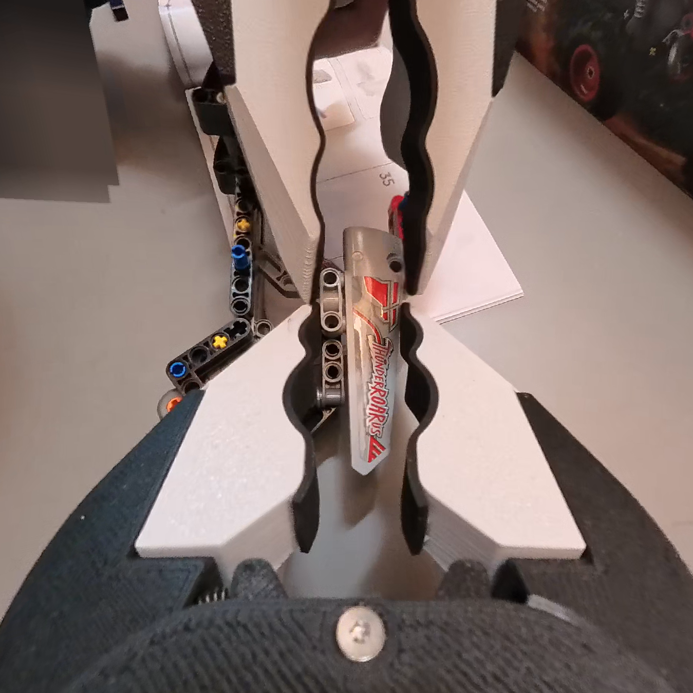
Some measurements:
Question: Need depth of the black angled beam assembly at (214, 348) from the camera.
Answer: Approximately 0.145 m

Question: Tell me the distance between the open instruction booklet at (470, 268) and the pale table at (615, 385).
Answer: Approximately 0.084 m

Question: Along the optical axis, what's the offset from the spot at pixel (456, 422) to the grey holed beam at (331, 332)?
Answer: Approximately 0.056 m

